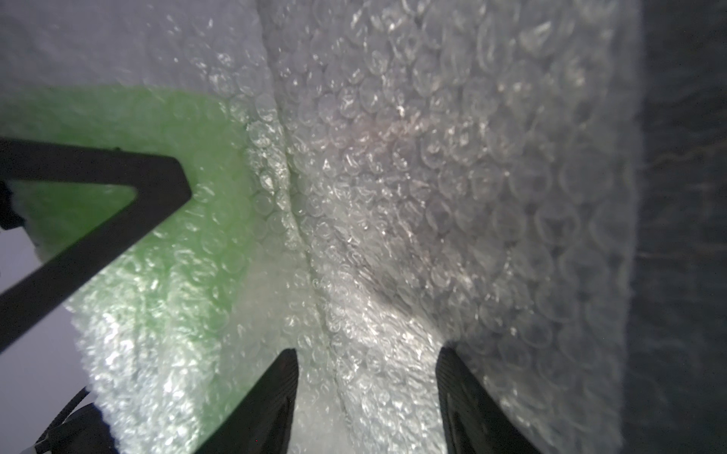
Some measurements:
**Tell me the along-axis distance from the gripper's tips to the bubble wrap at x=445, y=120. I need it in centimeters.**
1.4 cm

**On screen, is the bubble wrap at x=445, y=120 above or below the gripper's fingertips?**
above

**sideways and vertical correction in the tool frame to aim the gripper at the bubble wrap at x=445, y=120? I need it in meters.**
right 0.022 m and up 0.079 m

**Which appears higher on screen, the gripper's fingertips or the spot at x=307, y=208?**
the spot at x=307, y=208

